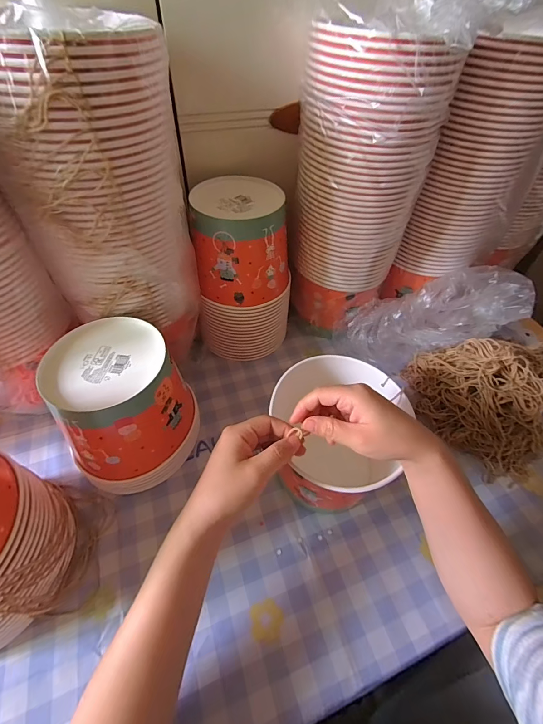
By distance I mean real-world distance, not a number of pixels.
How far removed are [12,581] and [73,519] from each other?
108 millimetres

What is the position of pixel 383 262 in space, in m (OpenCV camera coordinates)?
(0.169, -0.155, 0.493)

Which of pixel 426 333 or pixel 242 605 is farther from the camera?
pixel 426 333

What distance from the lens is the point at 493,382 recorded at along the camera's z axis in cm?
49.6

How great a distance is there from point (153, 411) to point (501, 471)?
18.93 inches

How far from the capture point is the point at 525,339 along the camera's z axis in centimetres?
66.0

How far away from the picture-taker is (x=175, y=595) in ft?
0.932

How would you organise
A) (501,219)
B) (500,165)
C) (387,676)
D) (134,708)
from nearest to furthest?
1. (134,708)
2. (387,676)
3. (500,165)
4. (501,219)

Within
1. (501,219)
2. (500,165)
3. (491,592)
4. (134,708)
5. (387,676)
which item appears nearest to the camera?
(134,708)

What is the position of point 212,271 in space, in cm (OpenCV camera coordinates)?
(-8.4, -13.3, 46.1)

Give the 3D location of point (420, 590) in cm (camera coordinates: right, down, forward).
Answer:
(16.9, 25.3, 41.1)

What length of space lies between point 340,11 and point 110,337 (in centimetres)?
40.8

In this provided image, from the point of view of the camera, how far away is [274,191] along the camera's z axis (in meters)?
0.454

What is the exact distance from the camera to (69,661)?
0.364 m

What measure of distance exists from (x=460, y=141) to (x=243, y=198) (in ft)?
0.949

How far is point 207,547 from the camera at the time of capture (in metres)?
0.291

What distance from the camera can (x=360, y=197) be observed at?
1.305 feet

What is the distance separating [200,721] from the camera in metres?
0.348

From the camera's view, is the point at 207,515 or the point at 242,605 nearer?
the point at 207,515

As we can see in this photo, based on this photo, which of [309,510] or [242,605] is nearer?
[242,605]

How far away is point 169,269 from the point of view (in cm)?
38.6

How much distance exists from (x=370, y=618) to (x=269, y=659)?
11.4 cm

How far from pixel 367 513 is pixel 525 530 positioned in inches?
7.93
